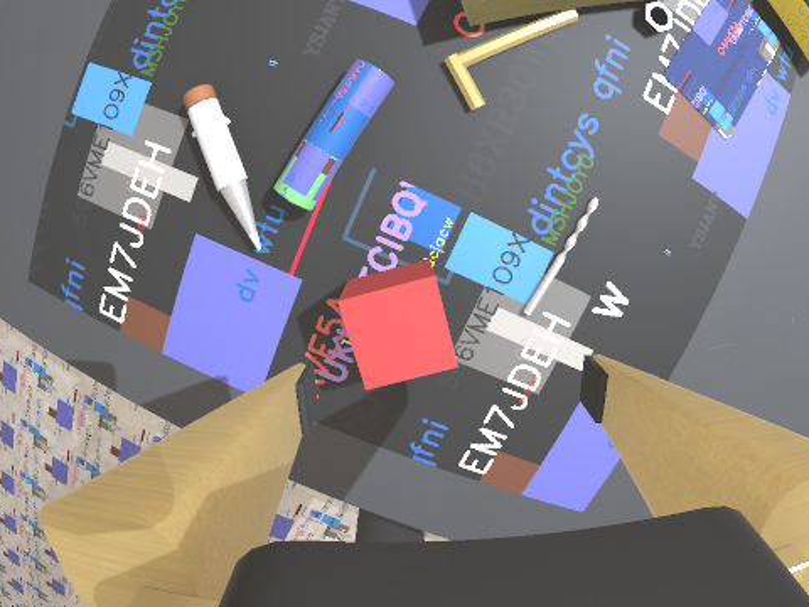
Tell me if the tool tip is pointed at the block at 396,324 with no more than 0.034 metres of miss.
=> Yes
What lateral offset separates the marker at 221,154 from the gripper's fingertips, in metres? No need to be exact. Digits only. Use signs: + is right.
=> -0.10
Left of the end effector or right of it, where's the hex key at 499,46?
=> right
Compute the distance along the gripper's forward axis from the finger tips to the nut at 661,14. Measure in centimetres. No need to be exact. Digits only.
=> 10
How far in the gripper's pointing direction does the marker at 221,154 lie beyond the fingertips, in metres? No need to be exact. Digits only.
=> 0.08
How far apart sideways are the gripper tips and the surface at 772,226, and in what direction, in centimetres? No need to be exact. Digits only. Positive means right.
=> 21
